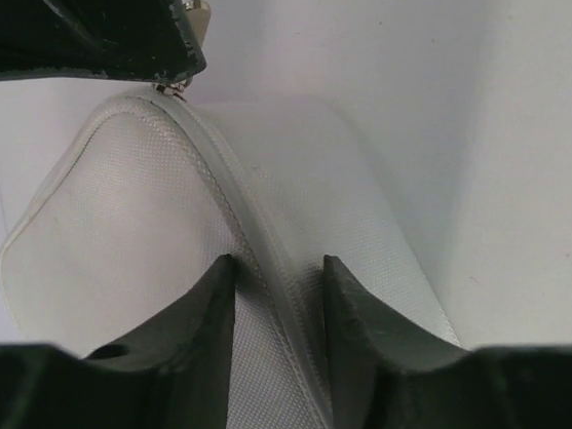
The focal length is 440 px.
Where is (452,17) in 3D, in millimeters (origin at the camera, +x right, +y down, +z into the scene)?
(62, -73, 163)

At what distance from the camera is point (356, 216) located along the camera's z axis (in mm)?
175

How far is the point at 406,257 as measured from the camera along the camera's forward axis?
0.625 feet

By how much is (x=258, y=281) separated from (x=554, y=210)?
0.356 ft

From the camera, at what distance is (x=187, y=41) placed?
12.1 cm

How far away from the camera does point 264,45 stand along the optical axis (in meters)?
0.224

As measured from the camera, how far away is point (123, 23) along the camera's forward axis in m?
0.107

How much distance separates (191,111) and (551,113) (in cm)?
12.1

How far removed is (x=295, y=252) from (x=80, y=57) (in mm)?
80

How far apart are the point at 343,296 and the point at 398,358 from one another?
4.1cm

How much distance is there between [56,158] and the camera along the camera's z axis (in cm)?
41.7

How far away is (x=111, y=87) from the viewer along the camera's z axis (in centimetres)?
32.6

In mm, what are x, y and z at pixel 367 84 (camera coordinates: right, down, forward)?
(35, -56, 192)

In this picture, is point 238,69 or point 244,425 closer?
point 244,425

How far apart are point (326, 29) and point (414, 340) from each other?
0.160 m

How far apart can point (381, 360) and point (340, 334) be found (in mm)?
40

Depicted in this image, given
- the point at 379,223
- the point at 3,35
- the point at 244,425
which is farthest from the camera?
the point at 379,223

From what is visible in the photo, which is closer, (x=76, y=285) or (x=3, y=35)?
(x=3, y=35)

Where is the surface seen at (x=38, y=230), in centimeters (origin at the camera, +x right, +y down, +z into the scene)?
(-13.3, 0.8, 23.7)

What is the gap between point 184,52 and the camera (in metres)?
0.123

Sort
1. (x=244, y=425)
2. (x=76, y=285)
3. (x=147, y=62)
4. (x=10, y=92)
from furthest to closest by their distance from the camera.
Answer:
(x=10, y=92) > (x=76, y=285) > (x=244, y=425) > (x=147, y=62)

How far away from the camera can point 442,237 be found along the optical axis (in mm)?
186
